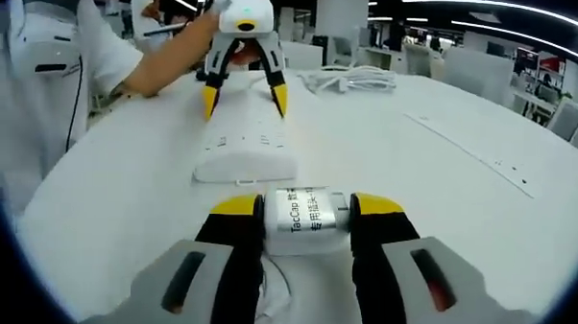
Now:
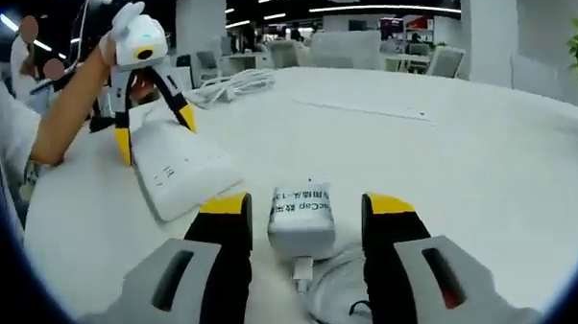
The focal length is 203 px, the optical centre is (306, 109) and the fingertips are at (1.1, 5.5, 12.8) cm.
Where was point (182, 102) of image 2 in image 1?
[280, 80]
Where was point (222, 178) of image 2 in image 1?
[261, 167]
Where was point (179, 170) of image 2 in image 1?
[230, 144]
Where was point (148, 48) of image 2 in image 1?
[249, 21]
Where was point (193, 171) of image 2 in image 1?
[240, 150]
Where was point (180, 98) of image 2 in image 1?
[278, 75]
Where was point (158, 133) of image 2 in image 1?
[243, 102]
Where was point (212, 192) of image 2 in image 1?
[250, 176]
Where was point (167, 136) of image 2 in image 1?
[249, 108]
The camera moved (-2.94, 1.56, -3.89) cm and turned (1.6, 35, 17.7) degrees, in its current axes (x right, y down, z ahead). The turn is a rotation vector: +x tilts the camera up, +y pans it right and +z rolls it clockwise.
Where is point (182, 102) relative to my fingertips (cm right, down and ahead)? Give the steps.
Match in image 1: (280, 80)
Lens distortion: too large to triangulate
Estimated depth ≈ 26.4 cm
Right of the camera ≈ -18.5 cm
Down from the camera ≈ -1.2 cm
Offset = (right, down, depth) − fingertips = (-18.5, -1.2, 26.4) − (1.1, 5.5, 12.8) = (-19.6, -6.7, 13.6) cm
Between the fingers? no
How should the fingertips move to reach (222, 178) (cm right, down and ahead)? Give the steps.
Match in image 1: (261, 167)
Lens distortion: too large to triangulate
Estimated depth ≈ 16.3 cm
Right of the camera ≈ -7.5 cm
Down from the camera ≈ 6.2 cm
Offset = (right, down, depth) − fingertips = (-7.5, 6.2, 16.3) − (1.1, 5.5, 12.8) = (-8.6, 0.7, 3.5) cm
Between the fingers? no
